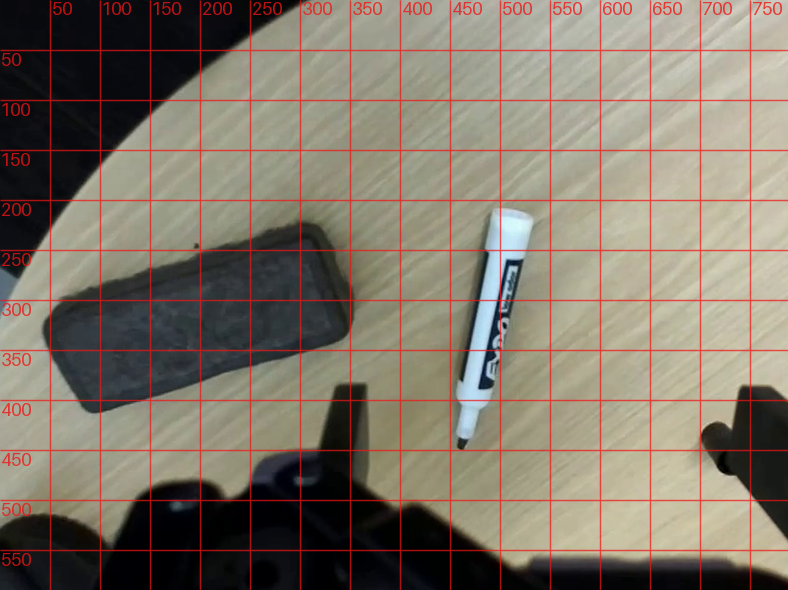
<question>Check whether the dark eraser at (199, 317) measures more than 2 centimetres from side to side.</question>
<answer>yes</answer>
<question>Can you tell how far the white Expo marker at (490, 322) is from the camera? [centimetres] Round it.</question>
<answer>approx. 30 centimetres</answer>
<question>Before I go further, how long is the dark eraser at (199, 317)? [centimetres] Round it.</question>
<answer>approx. 13 centimetres</answer>
